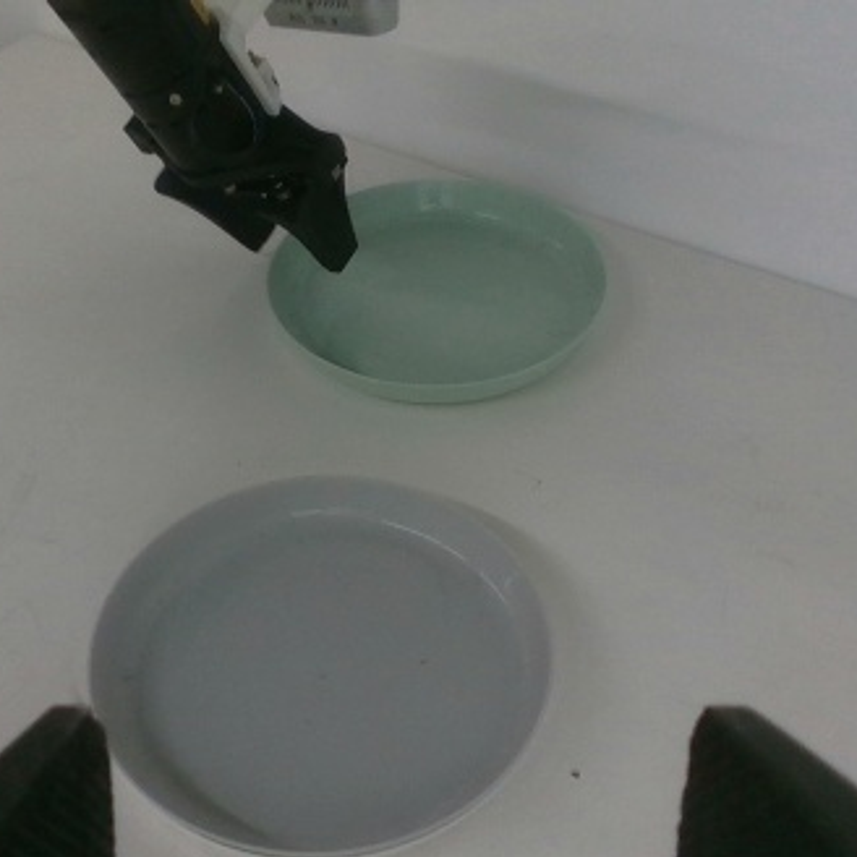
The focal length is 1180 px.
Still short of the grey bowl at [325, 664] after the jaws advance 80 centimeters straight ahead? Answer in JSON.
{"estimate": false}
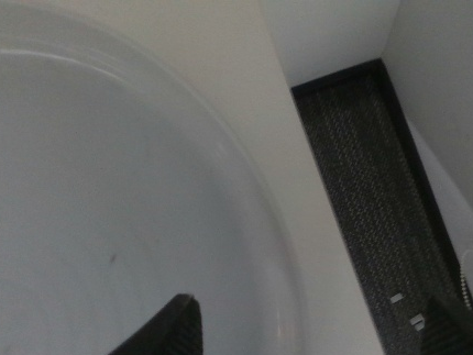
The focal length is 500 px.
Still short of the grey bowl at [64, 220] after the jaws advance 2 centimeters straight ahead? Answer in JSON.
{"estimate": true}
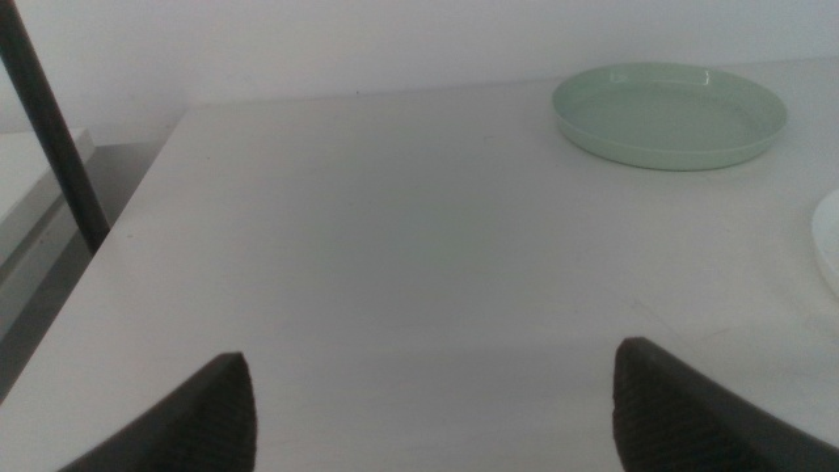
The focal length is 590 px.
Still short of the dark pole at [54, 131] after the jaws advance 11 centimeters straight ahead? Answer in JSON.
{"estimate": true}
